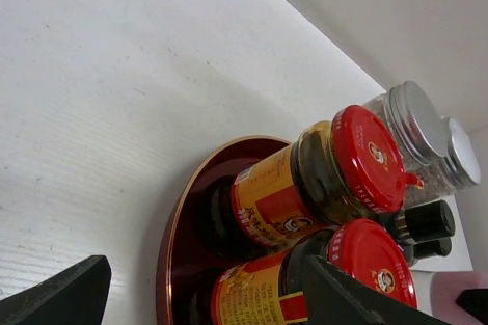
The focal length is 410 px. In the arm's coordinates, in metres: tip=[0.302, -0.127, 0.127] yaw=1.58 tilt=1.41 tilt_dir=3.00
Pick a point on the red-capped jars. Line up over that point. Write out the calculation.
Red-capped jars: at (370, 158)
Going straight down, the gripper lands at: (71, 318)
Offset right in the image ≈ 0.093 m
Offset up in the image ≈ 0.076 m
Image right, in the arm's axes = (cos(yaw), sin(yaw)) = (cos(1.58), sin(1.58)) = (-0.009, 1.000)
Image up, in the arm's axes = (-sin(yaw), cos(yaw)) = (-1.000, -0.009)
Move = offset right · image right + offset up · image up = 0.093 · (-0.009, 1.000) + 0.076 · (-1.000, -0.009) = (-0.077, 0.092) m
New position = tip + move = (0.302, -0.127) + (-0.077, 0.092) = (0.225, -0.035) m
Distance to move = √((-0.077)² + 0.092²) = 0.120 m
Already lined up (within 0.02 m)? 0.120 ≥ 0.02, so no
